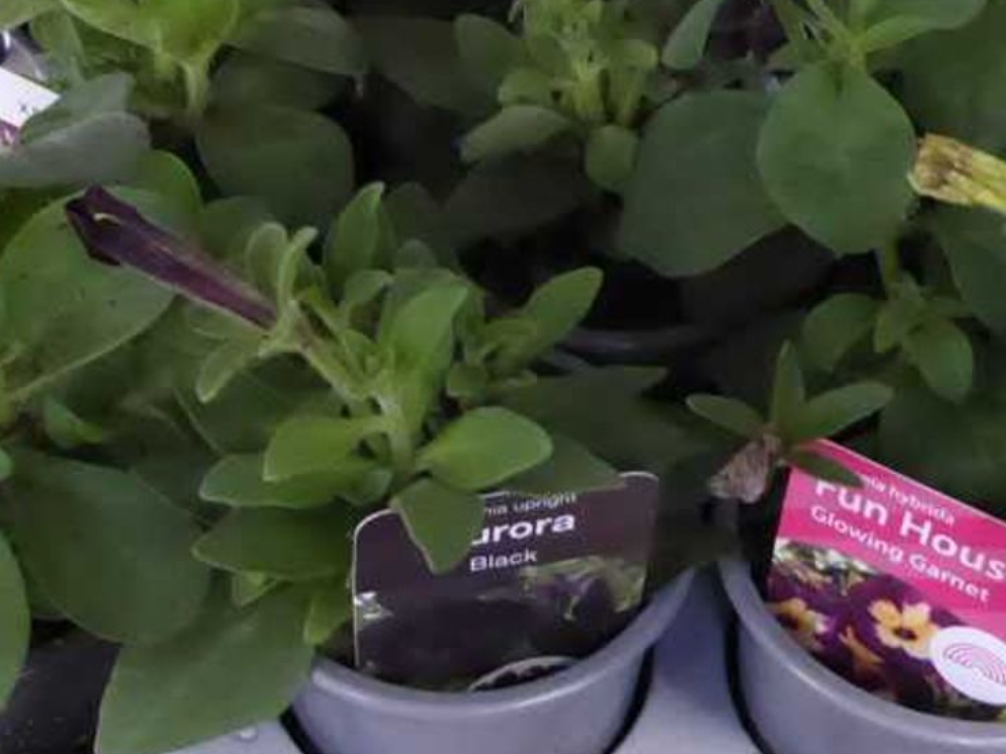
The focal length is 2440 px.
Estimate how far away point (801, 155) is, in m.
0.499
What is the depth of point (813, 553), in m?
0.534
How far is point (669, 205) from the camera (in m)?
0.529
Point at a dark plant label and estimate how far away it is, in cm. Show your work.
Location: (505, 590)
Edges: (355, 639), (653, 540)
Size in the image = sqrt((653 - 355)^2 + (639 - 540)^2) = 314 px
Real size ≈ 6.7 cm
Depth = focal length * real size / size in the image = 2440 * 6.7 / 314 = 52.1 cm
